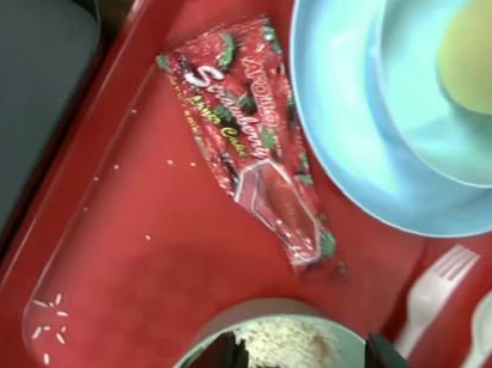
Which way should the wrist camera pan, right or left, to bring the red tray @ <138, 245> to the middle of the image?

left

If the red tray @ <138, 245> were slid straight up to the top edge of the photo, would it still be in the right half?

no

